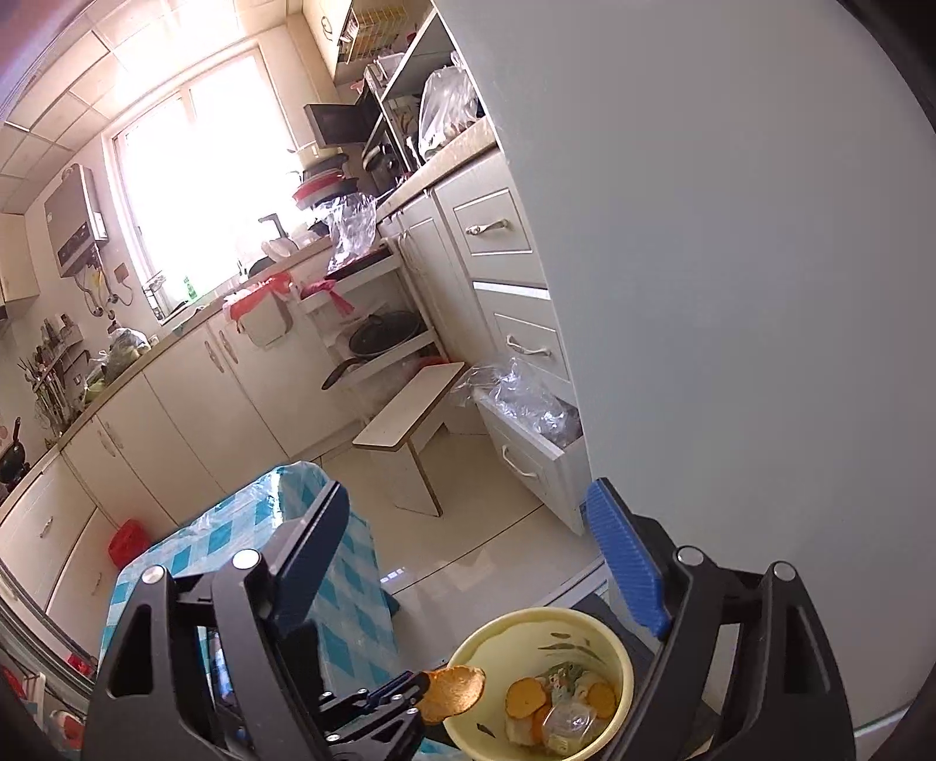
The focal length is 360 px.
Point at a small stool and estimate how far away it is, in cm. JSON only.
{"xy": [388, 434], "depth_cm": 87.3}
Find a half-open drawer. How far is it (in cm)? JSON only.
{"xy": [557, 474], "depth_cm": 56.6}
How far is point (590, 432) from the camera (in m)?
0.286
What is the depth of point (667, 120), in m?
0.095
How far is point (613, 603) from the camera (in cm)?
43.9
